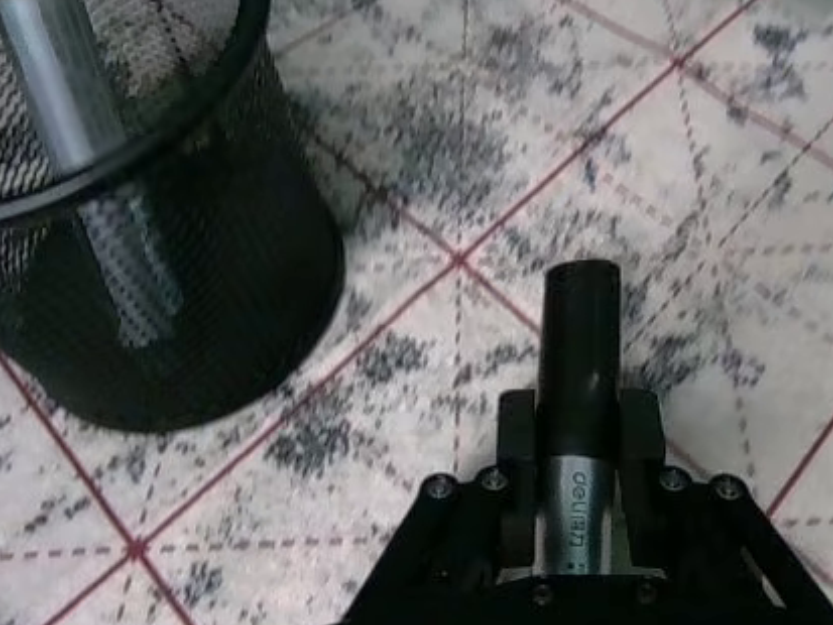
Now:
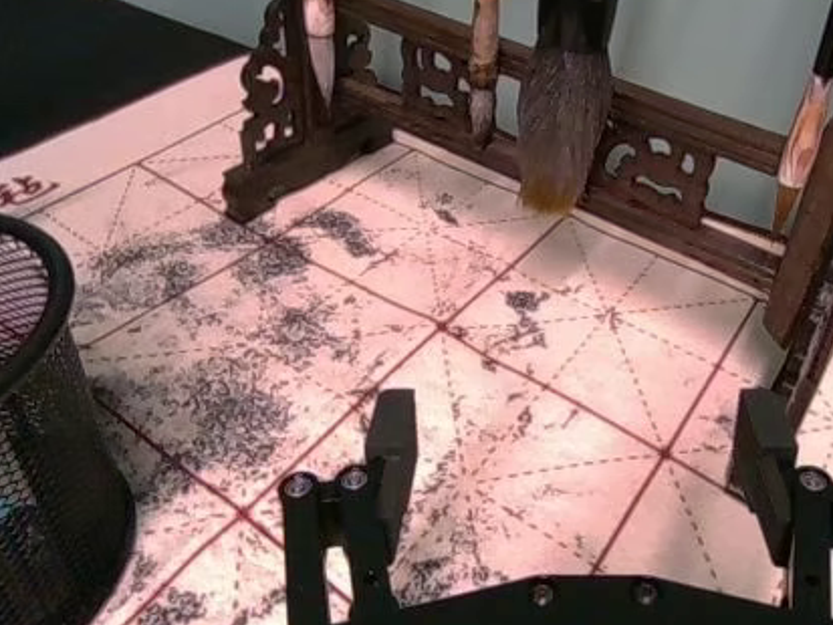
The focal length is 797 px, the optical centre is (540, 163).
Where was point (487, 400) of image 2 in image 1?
[735, 156]
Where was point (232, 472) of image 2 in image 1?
[445, 213]
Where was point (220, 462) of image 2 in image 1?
[430, 200]
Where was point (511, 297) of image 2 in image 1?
[760, 33]
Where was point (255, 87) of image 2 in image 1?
out of view
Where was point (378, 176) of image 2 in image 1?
out of view
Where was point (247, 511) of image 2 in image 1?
[463, 257]
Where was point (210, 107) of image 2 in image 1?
out of view
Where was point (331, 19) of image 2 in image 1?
out of view
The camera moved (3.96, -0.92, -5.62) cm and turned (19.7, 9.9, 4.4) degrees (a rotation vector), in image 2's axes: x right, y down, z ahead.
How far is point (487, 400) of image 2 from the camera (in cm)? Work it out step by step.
In image 1: (735, 156)
Lens distortion: small
Without the rotation = (735, 156) rotated by (-19.7, -9.9, -4.4) degrees = (609, 427)
Shift in x = 609 - 487 = 122 px
Pixels from centre = 609 - 540 = 69 px
Depth = (focal length × move right - pixels from centre × move ahead) / shift = (797 × 3.96 - 69 × (-5.62)) / 122 = (3156.12 - (-387.78)) / 122 = 3543.9 / 122 = 29.0 cm
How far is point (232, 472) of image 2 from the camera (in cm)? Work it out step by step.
In image 1: (445, 213)
Lens distortion: small
Without the rotation = (445, 213) rotated by (-19.7, -9.9, -4.4) degrees = (300, 529)
Shift in x = 300 - 232 = 68 px
Pixels from centre = 300 - 540 = -240 px
Depth = (focal length × move right - pixels from centre × move ahead) / shift = (797 × 3.96 - (-240) × (-5.62)) / 68 = (3156.12 - 1348.8) / 68 = 1807.32 / 68 = 26.6 cm
